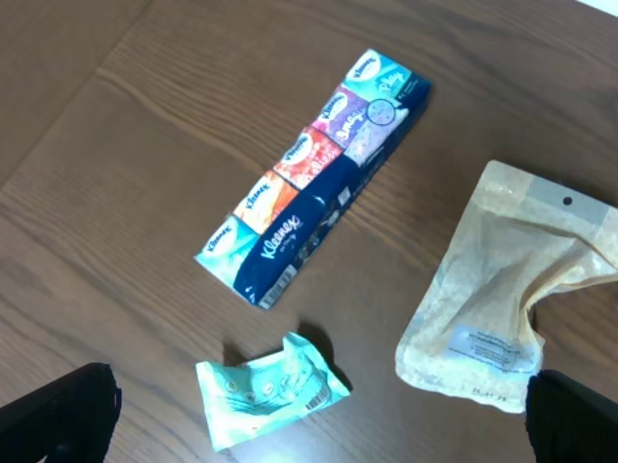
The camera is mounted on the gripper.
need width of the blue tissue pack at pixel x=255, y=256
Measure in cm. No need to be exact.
8 centimeters.
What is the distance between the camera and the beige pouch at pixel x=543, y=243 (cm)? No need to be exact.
37 centimeters.
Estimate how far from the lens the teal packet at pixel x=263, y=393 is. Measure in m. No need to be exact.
0.38 meters.
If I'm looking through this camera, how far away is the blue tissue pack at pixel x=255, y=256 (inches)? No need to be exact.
15 inches.
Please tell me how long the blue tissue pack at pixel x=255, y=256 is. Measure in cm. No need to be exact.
27 centimeters.
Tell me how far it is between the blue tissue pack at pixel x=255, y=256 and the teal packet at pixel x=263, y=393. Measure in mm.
121 millimeters.
